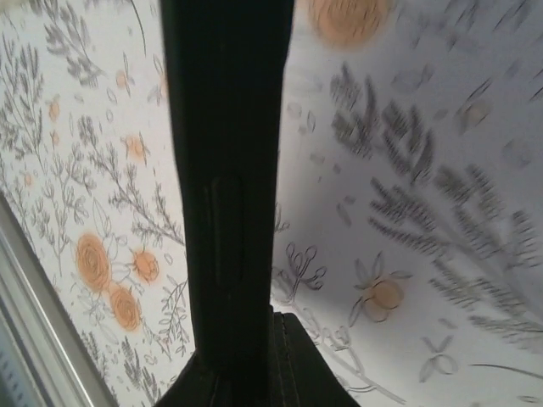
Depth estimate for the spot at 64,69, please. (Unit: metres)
0.23 meters
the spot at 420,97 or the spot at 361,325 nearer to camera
The spot at 420,97
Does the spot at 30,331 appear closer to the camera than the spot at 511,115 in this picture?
No
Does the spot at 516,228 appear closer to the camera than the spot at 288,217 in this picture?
Yes
